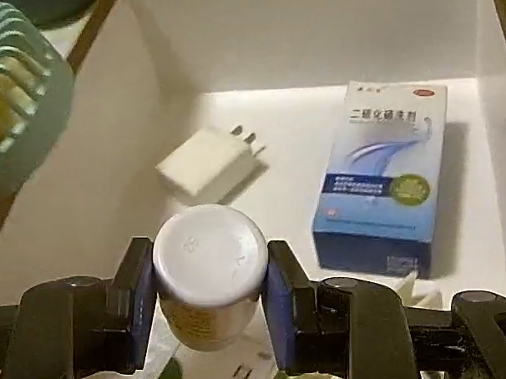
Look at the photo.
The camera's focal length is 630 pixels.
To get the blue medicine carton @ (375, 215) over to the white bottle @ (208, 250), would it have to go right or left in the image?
Left.
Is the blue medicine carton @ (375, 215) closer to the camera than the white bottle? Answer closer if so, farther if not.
Farther.
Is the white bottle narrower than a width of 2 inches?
Yes.
